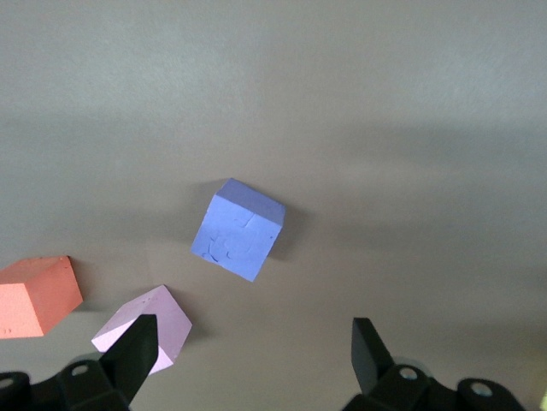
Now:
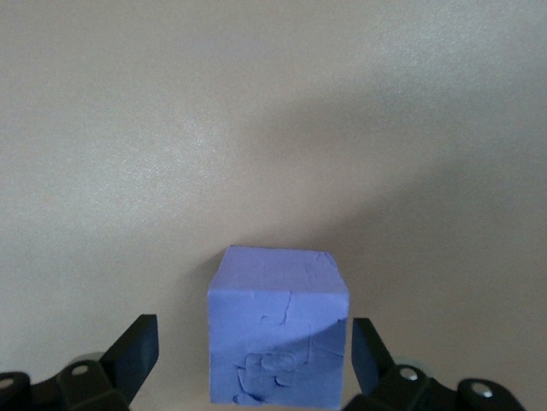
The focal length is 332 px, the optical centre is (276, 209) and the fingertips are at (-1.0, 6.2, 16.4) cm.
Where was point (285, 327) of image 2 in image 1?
[243, 229]
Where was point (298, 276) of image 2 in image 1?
[261, 209]
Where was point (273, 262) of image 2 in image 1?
[251, 196]
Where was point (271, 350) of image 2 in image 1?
[231, 238]
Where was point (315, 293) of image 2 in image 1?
[266, 219]
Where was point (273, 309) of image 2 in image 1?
[242, 218]
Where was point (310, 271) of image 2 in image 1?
[269, 209]
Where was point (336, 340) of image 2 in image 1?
[265, 246]
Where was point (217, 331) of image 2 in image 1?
[209, 217]
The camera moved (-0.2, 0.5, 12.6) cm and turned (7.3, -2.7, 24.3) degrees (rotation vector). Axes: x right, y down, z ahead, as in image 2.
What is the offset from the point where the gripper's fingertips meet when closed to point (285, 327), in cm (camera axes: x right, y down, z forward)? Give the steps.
Same point in image 1: (243, 229)
Lens distortion: small
Without the rotation = (243, 229) rotated by (-7.3, 2.7, -24.3) degrees = (278, 279)
Parallax in y = 279 - 327 = -48 px
Pixels from centre = 279 - 209 = 70 px
Depth = (focal length * move down - pixels from centre * move ahead) / parallax = (332 * 0.5 - 70 * 12.6) / (-48) = (166 - 882) / (-48) = -716 / (-48) = 14.9 cm
Right of the camera = (x - centre x) * depth / focal length = (285 - 276) * 14.9 / 332 = 0.4 cm
Down from the camera = (y - centre y) * depth / focal length = (327 - 209) * 14.9 / 332 = 5.3 cm
From the fingertips = (right, down, depth) - fingertips = (0.4, 5.3, 14.9) - (-1.0, 6.2, 16.4) = (1.4, -0.9, -1.5) cm
If I closed now, would that point be between the fingertips? maybe
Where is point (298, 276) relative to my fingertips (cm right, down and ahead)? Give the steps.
Same point in image 1: (261, 209)
Lens distortion: small
Without the rotation = (261, 209) rotated by (-7.3, 2.7, -24.3) degrees = (286, 253)
Parallax in y = 253 - 276 = -23 px
Pixels from centre = 253 - 209 = 44 px
Depth = (focal length * move down - pixels from centre * move ahead) / parallax = (332 * 0.5 - 44 * 12.6) / (-23) = (166 - 554.4) / (-23) = -388.4 / (-23) = 16.9 cm
Right of the camera = (x - centre x) * depth / focal length = (298 - 276) * 16.9 / 332 = 1.1 cm
Down from the camera = (y - centre y) * depth / focal length = (276 - 209) * 16.9 / 332 = 3.4 cm
From the fingertips = (right, down, depth) - fingertips = (1.1, 3.4, 16.9) - (-1.0, 6.2, 16.4) = (2.1, -2.8, 0.5) cm
If I closed now, would that point be between the fingertips? no
